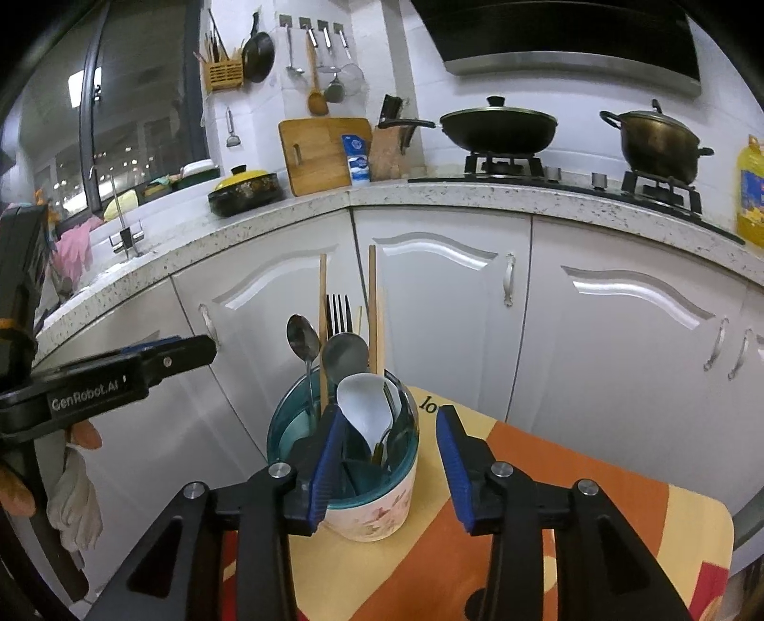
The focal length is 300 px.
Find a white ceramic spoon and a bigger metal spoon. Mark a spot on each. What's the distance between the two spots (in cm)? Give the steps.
White ceramic spoon: at (366, 406), depth ~ 24.1 cm
Bigger metal spoon: at (345, 354), depth ~ 24.0 cm
Difference in the image plane ~ 4.7 cm
Depth difference = 24.1 - 24.0 = 0.1 cm
Straight-line distance = sqrt(difference in the image plane**2 + depth difference**2) = sqrt(4.7**2 + 0.1**2) = 4.7 cm
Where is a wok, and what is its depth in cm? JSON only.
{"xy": [497, 127], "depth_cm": 52.1}
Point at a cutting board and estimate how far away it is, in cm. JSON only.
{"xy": [320, 153], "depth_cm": 85.4}
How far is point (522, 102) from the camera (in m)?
0.69
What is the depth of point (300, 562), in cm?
22.4
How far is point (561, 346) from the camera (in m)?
0.52
